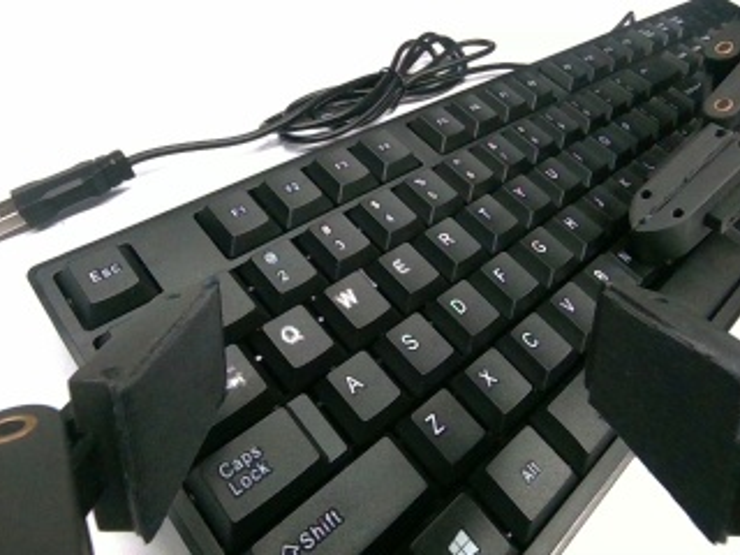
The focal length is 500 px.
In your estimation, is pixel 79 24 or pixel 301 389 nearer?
pixel 301 389

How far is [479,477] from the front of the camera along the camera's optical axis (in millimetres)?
112

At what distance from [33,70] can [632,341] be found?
229mm

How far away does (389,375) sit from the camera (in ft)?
0.41

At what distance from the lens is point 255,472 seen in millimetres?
102

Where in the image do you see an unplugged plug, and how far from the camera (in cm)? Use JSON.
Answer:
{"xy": [47, 197], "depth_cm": 14.7}

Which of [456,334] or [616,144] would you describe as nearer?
[456,334]

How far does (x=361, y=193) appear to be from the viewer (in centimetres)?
16.1

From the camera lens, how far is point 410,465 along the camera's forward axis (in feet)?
0.36

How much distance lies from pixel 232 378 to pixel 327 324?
2.9 cm

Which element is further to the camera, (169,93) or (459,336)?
(169,93)

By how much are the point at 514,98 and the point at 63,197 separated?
16.8cm

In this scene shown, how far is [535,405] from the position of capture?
12.9 centimetres

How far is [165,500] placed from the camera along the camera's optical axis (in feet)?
0.23

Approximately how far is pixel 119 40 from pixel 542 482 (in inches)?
9.32

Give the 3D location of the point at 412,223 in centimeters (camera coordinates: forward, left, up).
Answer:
(15.2, -1.3, 1.6)

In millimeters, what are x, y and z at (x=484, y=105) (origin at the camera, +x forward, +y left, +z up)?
(196, -45, 67)

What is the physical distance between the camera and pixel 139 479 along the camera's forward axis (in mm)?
64
